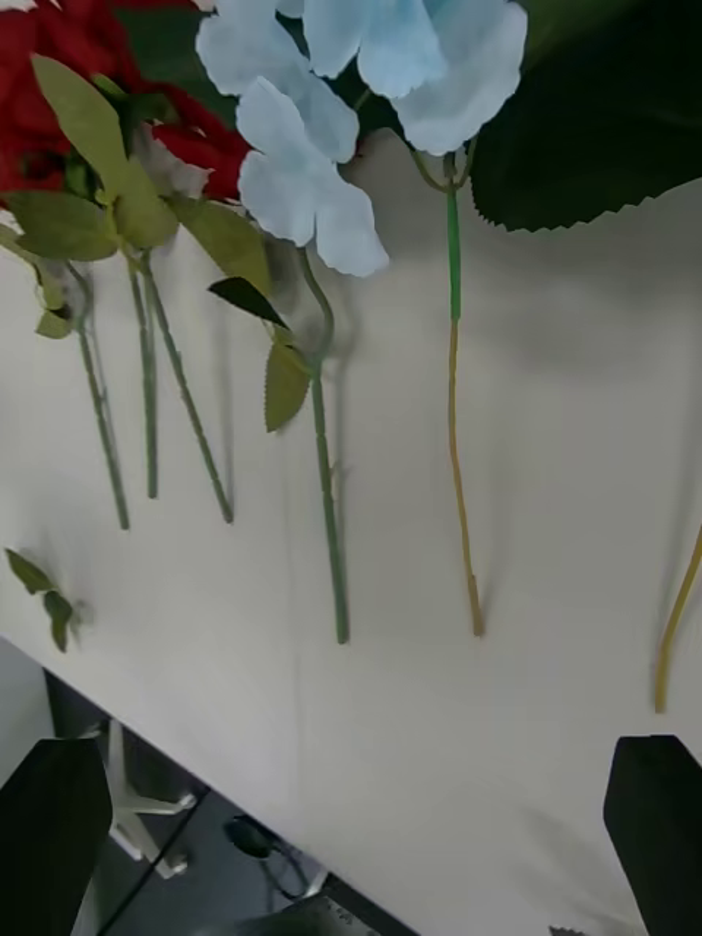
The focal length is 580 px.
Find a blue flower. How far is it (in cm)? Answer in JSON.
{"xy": [288, 183], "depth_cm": 18.9}
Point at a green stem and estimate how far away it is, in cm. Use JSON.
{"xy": [81, 323], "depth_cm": 45.0}
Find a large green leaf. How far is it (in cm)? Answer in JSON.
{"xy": [79, 108], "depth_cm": 28.6}
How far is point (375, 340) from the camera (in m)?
0.29
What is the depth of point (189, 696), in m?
0.48
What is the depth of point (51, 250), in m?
0.30
